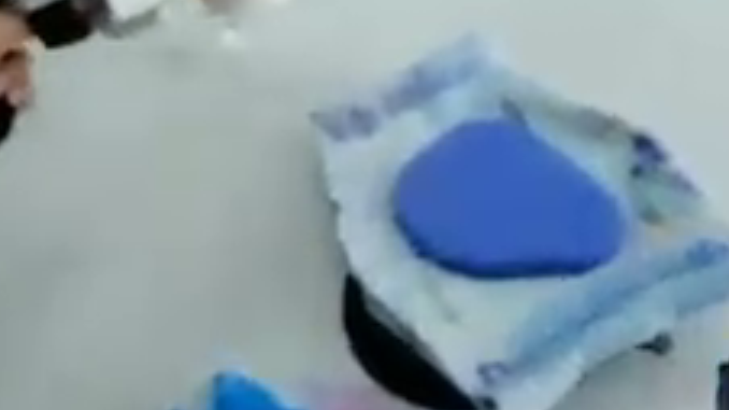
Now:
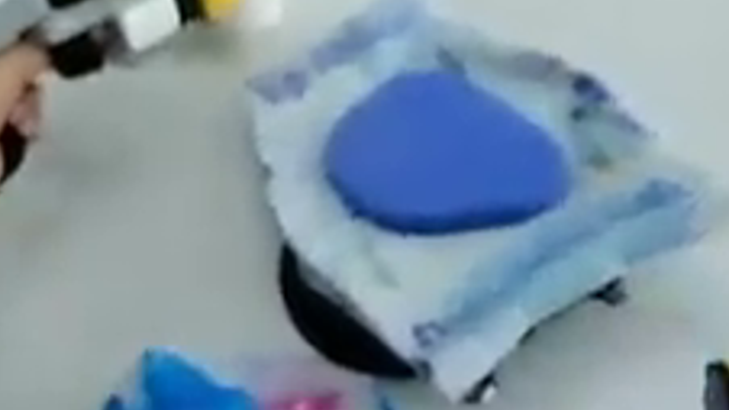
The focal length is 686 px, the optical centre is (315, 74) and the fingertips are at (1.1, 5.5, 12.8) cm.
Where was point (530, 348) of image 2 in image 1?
[583, 391]
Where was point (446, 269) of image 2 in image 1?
[506, 312]
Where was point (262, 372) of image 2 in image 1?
[322, 398]
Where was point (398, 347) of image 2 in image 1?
[462, 383]
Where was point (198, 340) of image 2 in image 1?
[263, 363]
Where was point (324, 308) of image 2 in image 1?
[388, 341]
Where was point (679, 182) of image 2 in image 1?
[726, 242]
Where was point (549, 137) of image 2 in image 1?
[606, 191]
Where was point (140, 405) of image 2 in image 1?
out of view
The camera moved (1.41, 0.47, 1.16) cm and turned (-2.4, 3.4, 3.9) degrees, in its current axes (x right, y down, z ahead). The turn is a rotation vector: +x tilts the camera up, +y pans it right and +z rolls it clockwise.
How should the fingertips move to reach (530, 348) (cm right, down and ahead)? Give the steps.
Match in image 1: (583, 391)
Lens distortion: too large to triangulate
Estimated depth: about 19.6 cm
Right of the camera: about 6.7 cm
Down from the camera: about 8.6 cm
Offset = (right, down, depth) - fingertips = (6.7, 8.6, 19.6) - (1.1, 5.5, 12.8) = (5.6, 3.1, 6.8) cm
Would the fingertips close on that exact spot? no
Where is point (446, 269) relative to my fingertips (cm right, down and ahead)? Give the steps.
Match in image 1: (506, 312)
Lens distortion: too large to triangulate
Estimated depth: about 19.3 cm
Right of the camera: about 3.8 cm
Down from the camera: about 5.7 cm
Offset = (right, down, depth) - fingertips = (3.8, 5.7, 19.3) - (1.1, 5.5, 12.8) = (2.7, 0.2, 6.5) cm
Would the fingertips close on that exact spot? no
